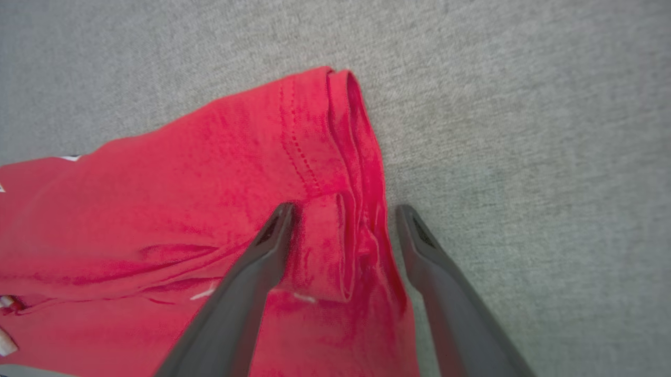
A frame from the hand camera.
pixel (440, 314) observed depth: 6.7 centimetres.
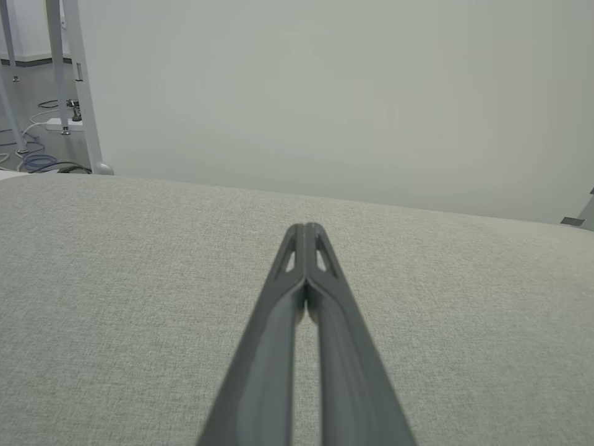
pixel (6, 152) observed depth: 117.7 centimetres.
